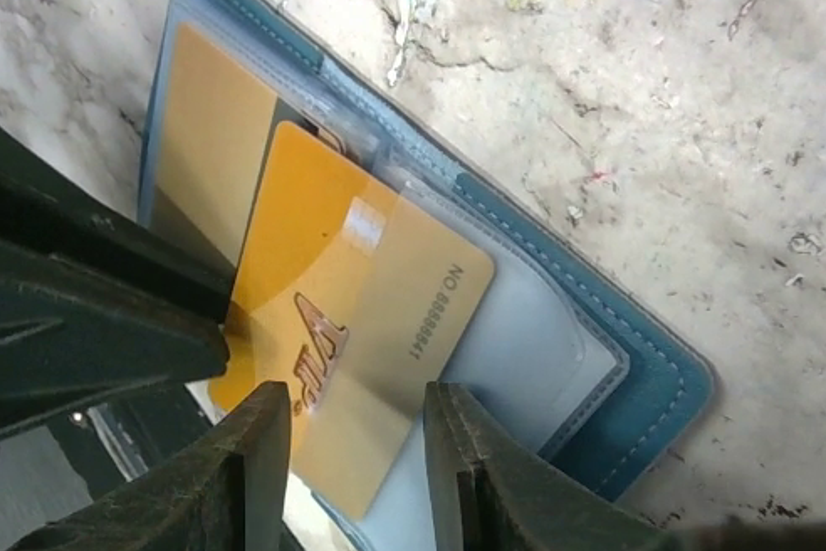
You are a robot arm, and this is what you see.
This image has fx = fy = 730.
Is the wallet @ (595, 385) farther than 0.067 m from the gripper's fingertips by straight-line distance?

No.

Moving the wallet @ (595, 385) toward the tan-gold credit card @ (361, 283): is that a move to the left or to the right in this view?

Left.

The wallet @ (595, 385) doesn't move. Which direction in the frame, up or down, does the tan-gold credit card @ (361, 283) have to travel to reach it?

Down.

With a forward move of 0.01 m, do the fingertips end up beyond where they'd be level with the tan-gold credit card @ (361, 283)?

No.

